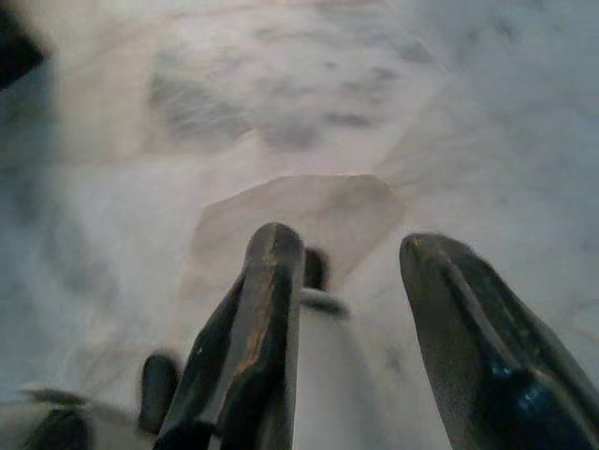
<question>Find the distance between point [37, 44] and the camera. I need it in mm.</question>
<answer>819 millimeters</answer>
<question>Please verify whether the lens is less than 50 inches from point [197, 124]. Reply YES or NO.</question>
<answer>YES</answer>
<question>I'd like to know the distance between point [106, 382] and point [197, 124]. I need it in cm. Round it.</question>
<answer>47 centimeters</answer>
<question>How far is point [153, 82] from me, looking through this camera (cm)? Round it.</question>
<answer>74 centimeters</answer>
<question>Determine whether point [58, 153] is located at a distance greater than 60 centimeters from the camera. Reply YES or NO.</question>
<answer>YES</answer>
